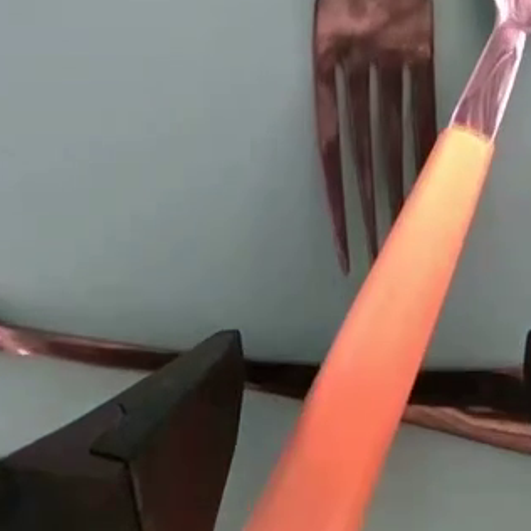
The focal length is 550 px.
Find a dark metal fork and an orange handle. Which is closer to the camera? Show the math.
Dark metal fork: pixel (373, 5), depth ≈ 11.7 cm
Orange handle: pixel (303, 530), depth ≈ 8.4 cm
Comparison: 8.4 < 11.7
Closer: orange handle
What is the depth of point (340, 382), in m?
0.09
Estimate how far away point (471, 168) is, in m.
0.11
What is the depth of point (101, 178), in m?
0.11
